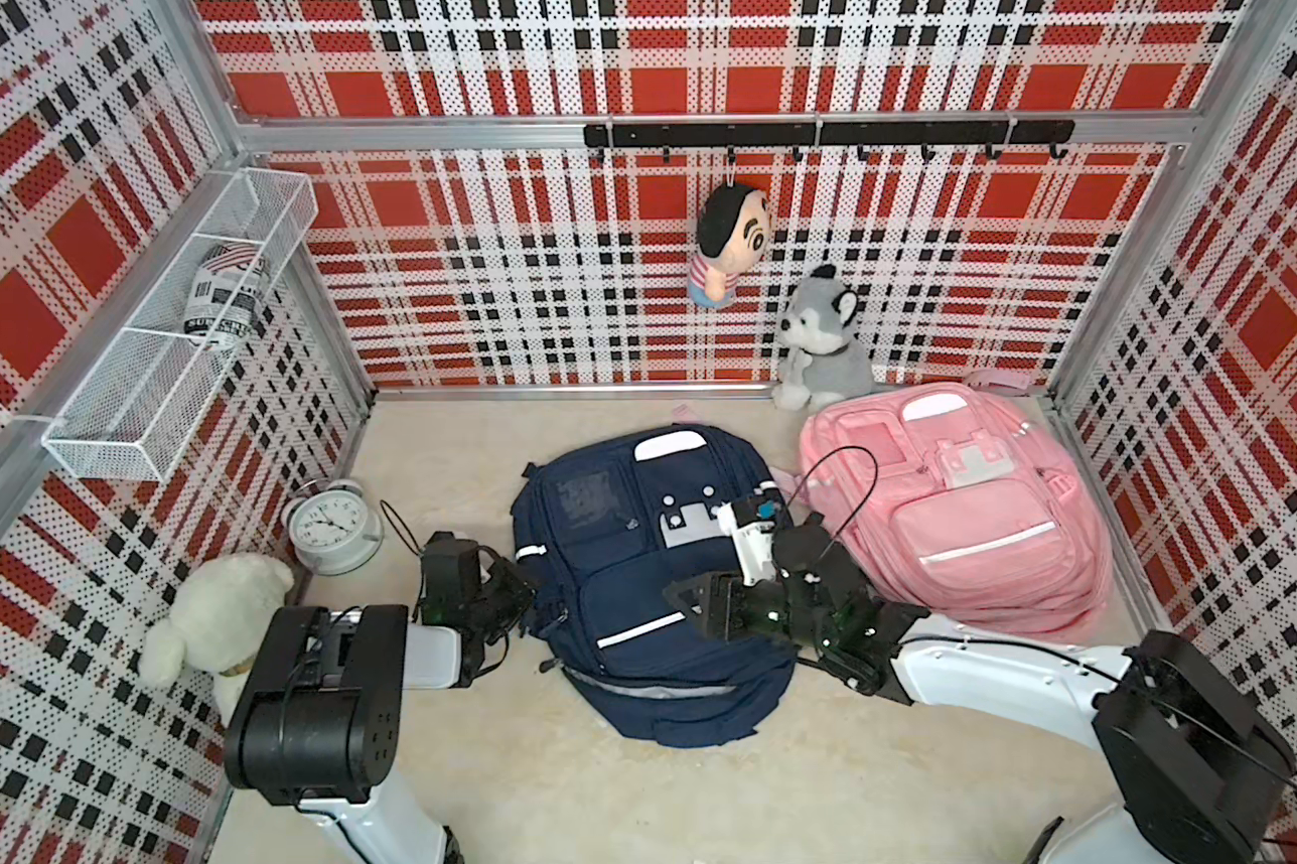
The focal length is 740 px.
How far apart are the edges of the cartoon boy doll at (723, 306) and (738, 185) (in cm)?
15.4
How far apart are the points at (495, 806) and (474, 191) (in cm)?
77.5
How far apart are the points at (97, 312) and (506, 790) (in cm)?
64.9
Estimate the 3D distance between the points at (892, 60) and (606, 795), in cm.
91.3
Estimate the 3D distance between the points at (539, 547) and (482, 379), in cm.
40.6
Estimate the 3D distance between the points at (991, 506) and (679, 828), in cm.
60.0
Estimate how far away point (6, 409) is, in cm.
62.0
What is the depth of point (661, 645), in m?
0.910
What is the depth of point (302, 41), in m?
0.849
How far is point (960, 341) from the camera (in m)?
1.228
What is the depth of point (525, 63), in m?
0.867
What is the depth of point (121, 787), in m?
0.739
